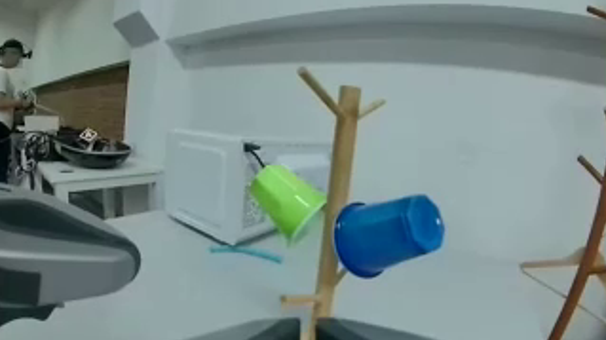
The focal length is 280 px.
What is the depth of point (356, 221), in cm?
24.4
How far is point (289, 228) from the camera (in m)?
0.283
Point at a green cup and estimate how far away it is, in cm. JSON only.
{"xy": [285, 198], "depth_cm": 29.1}
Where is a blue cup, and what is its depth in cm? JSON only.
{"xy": [375, 236], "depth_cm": 22.5}
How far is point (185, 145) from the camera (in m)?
0.684
